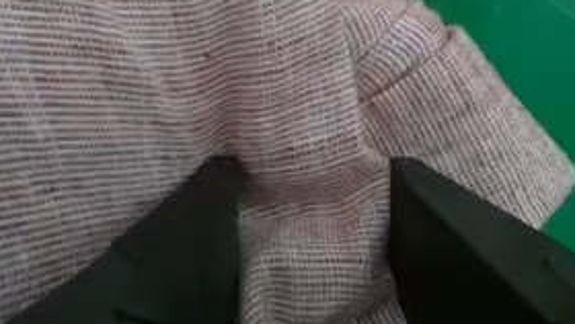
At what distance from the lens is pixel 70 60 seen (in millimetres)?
99

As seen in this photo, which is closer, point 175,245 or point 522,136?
point 175,245

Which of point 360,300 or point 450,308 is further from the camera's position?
point 360,300

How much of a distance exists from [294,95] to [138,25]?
0.028 metres

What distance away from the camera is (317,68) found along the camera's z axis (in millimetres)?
111

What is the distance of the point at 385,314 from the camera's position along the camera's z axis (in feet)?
0.390

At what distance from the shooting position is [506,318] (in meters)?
0.073

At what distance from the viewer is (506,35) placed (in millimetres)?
191

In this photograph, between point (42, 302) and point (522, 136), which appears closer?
point (42, 302)

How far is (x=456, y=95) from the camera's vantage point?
0.120m

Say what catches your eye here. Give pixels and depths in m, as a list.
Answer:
- pink cloth (309, 130): 0.111 m

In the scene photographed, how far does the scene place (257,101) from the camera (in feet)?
0.365

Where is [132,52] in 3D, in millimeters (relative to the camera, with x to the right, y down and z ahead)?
(-25, -18, 106)

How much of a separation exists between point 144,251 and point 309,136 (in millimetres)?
45

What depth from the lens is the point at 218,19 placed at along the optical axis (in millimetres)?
112

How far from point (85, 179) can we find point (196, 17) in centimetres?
3.3

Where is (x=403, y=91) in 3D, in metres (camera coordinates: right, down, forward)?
(0.021, -0.013, 0.120)

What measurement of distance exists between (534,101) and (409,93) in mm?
90
